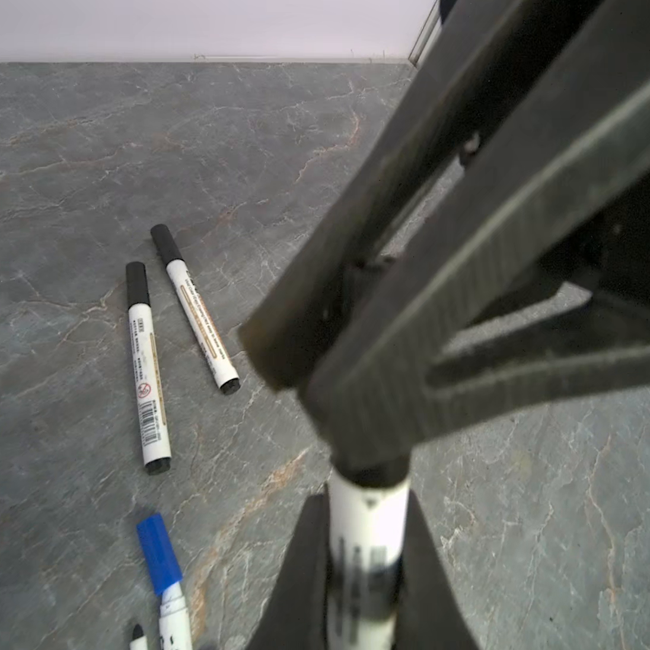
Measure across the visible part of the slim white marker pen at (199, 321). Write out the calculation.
Actual span ≈ 13.8 cm
Opposite edges: (155, 225), (233, 392)
Apparent span = sqrt((233 - 155)^2 + (392 - 225)^2) = 184 px
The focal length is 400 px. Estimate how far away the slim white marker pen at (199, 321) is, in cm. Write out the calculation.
Depth = focal length * actual span / apparent span = 400 * 13.8 / 184 = 30.0 cm
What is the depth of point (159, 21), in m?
0.425
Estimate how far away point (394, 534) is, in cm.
6.4
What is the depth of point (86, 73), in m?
0.383
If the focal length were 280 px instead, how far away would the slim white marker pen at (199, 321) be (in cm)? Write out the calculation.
Depth = focal length * actual span / apparent span = 280 * 13.8 / 184 = 21.0 cm
